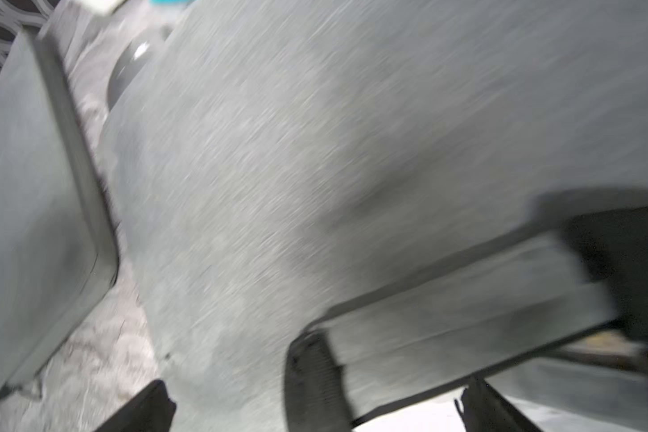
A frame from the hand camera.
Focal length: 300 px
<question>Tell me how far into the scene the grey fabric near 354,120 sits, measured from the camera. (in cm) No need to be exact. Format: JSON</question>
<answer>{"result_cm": 16}</answer>
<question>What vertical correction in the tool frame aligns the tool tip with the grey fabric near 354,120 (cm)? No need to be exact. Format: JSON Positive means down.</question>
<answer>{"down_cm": -7}</answer>
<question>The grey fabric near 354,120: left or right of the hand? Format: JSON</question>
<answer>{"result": "right"}</answer>
